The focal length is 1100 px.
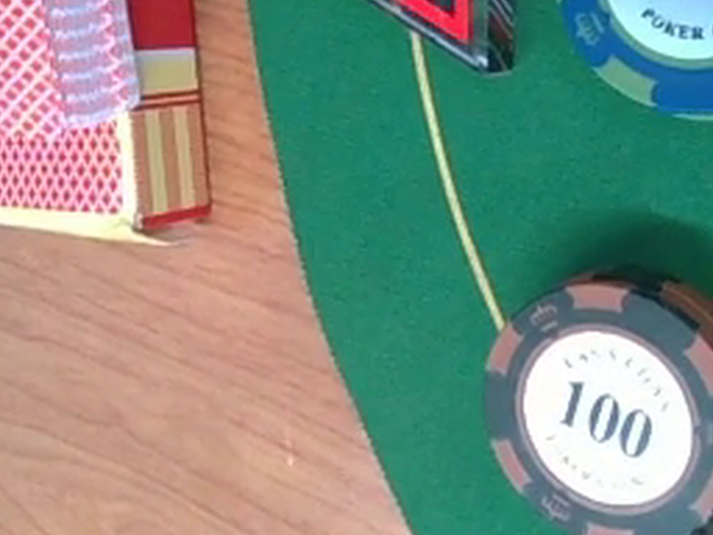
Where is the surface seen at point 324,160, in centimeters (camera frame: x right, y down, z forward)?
(-0.6, -2.0, 20.0)

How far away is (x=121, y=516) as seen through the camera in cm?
25.5

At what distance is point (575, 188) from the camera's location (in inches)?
6.76

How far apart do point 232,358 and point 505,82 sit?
85 mm

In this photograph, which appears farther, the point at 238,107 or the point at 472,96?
the point at 238,107

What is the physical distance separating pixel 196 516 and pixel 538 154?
11.6cm

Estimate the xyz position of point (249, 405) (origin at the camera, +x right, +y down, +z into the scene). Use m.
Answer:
(-0.022, 0.028, 0.225)

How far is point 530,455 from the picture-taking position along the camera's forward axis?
0.170 meters

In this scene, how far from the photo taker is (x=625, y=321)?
0.157 meters

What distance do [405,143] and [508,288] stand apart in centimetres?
3.1

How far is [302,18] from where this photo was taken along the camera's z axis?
19.7cm

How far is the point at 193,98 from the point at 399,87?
0.049 meters

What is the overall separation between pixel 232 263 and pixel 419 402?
1.96 inches

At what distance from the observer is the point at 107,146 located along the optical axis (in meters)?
0.207

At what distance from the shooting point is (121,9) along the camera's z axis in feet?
0.640

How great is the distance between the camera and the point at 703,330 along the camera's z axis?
0.153 m

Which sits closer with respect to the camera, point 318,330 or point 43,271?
point 318,330

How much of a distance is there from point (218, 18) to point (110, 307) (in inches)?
2.86

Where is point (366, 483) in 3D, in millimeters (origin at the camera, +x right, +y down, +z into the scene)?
(2, 40, 211)

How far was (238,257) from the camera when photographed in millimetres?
219

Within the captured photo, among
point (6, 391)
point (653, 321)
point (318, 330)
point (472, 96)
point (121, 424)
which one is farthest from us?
point (6, 391)

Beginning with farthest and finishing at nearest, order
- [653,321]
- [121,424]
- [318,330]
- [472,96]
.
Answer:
[121,424]
[318,330]
[472,96]
[653,321]

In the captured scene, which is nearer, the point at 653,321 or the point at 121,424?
the point at 653,321
